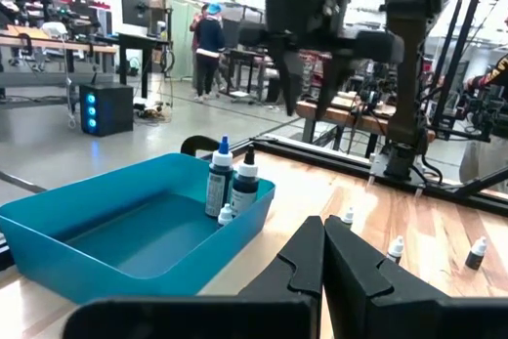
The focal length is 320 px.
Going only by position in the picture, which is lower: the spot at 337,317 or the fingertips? the spot at 337,317
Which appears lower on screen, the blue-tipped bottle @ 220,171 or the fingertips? the fingertips
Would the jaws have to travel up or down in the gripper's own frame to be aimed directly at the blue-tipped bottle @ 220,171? down
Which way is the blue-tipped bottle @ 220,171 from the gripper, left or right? left
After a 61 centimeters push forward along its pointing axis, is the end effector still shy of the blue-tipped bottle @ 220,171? no
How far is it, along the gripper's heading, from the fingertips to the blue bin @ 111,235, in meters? 0.239
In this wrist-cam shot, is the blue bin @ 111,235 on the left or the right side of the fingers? left
